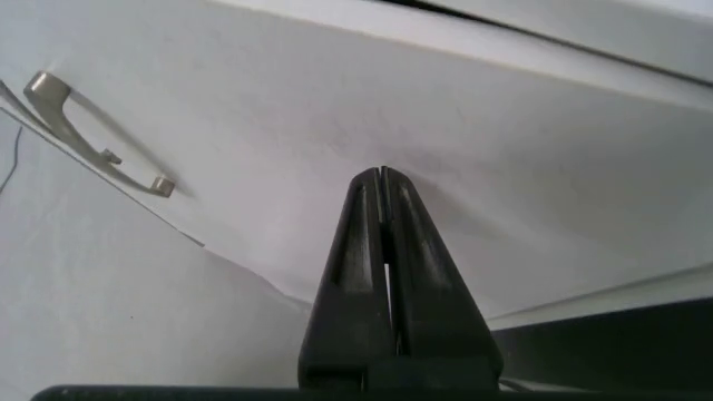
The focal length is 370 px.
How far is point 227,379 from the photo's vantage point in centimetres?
87.7

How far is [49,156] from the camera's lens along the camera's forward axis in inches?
42.68

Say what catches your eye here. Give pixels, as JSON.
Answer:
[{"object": "handle", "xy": [82, 143]}]
